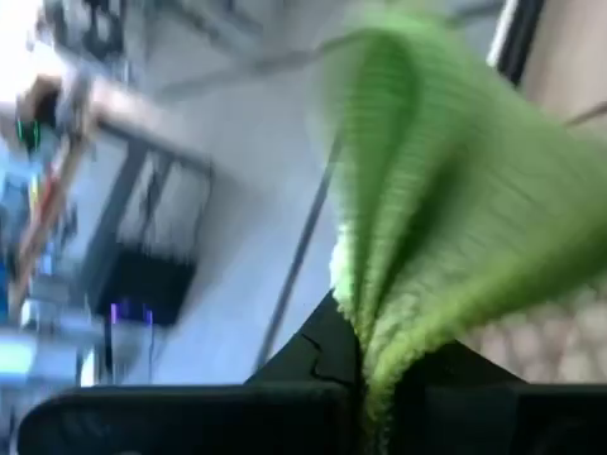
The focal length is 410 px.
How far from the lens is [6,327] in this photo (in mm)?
2894

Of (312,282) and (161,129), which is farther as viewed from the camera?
(161,129)

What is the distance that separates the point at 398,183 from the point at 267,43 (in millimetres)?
3270

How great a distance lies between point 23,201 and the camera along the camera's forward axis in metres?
3.001

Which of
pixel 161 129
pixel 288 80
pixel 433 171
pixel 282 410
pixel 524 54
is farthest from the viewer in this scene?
pixel 161 129

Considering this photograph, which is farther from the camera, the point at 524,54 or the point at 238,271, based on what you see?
the point at 238,271

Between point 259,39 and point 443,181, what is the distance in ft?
11.243

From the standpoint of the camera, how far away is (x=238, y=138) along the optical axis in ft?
9.587

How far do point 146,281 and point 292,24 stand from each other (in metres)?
1.986

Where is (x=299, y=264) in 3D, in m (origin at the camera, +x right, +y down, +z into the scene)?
(-0.019, 0.181, 1.999)

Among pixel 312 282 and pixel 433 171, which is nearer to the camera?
pixel 433 171

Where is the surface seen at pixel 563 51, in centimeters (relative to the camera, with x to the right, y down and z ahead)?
(23.2, -15.8, 35.1)

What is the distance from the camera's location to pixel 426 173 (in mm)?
91

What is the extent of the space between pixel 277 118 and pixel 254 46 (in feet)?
3.249

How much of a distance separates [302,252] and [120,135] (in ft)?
5.200

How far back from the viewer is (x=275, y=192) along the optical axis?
7.649ft

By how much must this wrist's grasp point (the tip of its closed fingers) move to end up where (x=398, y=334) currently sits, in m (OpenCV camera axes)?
(0.001, -0.001, -0.035)

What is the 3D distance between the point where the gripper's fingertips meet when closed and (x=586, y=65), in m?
0.353

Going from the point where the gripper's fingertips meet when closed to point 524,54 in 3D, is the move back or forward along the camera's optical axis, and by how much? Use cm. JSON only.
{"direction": "forward", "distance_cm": 26.6}

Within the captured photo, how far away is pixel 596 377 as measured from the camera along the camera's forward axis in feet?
0.851

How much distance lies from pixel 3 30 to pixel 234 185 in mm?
2237

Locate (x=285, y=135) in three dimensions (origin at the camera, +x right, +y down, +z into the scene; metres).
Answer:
(-0.105, -0.544, 2.447)

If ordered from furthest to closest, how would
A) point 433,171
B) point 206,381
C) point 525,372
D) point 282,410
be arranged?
point 206,381 → point 525,372 → point 433,171 → point 282,410

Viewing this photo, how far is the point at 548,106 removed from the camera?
0.346 meters

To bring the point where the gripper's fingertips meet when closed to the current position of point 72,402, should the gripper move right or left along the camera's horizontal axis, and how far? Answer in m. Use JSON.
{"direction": "left", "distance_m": 0.036}

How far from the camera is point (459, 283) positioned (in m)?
0.082

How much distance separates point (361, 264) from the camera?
0.087 meters
